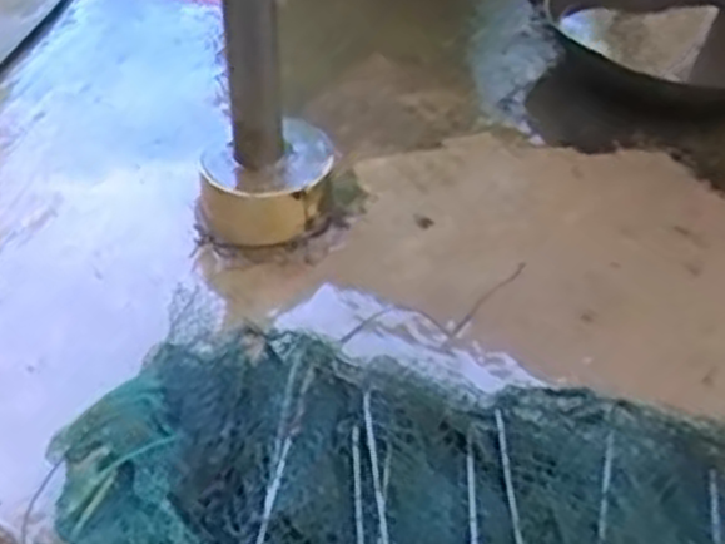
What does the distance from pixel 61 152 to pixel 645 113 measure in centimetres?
77.0

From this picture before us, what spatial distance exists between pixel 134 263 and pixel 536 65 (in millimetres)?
683

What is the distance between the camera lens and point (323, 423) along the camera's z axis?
81.6 centimetres

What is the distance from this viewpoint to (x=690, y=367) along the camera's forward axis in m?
0.99

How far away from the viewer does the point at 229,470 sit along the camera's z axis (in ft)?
2.49

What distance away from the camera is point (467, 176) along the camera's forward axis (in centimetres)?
120.0

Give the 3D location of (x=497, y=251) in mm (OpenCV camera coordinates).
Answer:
(154, -27, 1118)

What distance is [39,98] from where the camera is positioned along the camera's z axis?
1252 mm

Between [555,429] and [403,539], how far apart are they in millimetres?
199

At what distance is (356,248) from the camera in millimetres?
1093

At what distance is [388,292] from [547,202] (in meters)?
0.25

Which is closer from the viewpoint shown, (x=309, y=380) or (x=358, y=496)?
(x=358, y=496)

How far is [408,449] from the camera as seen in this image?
2.588ft

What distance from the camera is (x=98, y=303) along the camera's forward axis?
99.2 cm

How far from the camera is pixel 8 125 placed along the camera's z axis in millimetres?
1221

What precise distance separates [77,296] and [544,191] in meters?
0.58

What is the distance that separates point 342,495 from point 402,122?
2.202 ft

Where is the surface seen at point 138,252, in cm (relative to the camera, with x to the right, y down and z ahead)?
(-25.7, -2.3, 104.5)

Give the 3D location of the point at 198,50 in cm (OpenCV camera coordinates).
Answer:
(-24.8, -33.3, 136.1)
